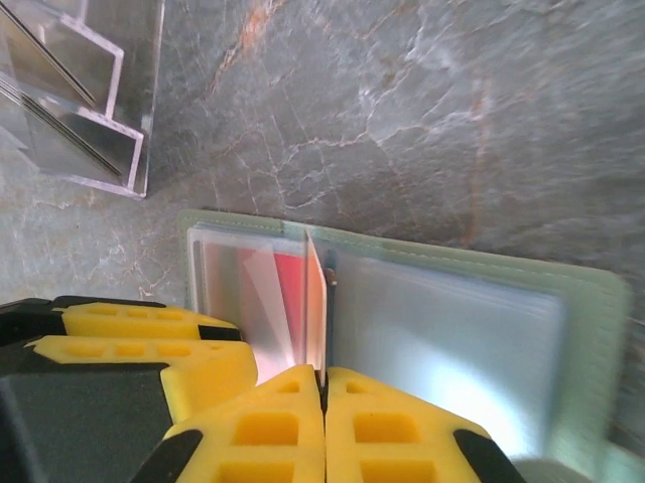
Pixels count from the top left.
Question: If you stretched a string from the open card holder seen at (605, 333) straight to the tan card seen at (316, 292), how long would it be? A rough figure will do.
Answer: 83 millimeters or so.

Question: If you stretched a string from the spot at pixel (613, 203) straight to the spot at pixel (545, 24), how long would it be? A rough figure will do.
Answer: 43 millimeters or so.

Question: If you stretched a string from the spot at pixel (59, 271) straight to the spot at pixel (57, 437), how long would it be? A rough figure will do.
Answer: 230 millimeters or so.

Question: If you stretched a string from the spot at pixel (156, 271) straight to the spot at pixel (271, 160), how long would it be? A rough figure will do.
Answer: 102 millimeters or so.

Question: what is distance of the tan card seen at (316, 292) to the camera
A rough figure will do.
Answer: It's about 138 millimeters away.

Question: If I'm looking through this camera, how far away is the open card holder seen at (605, 333)? A rough figure will do.
Answer: 91 millimeters from the camera.

Question: Answer this for the image: the spot at pixel (57, 437) closer to the camera than the spot at pixel (156, 271)? Answer yes or no.
Answer: Yes.

Question: What depth would a depth sensor at the camera report for the spot at pixel (545, 24)? A rough figure will do.
Answer: Close to 88 millimeters.

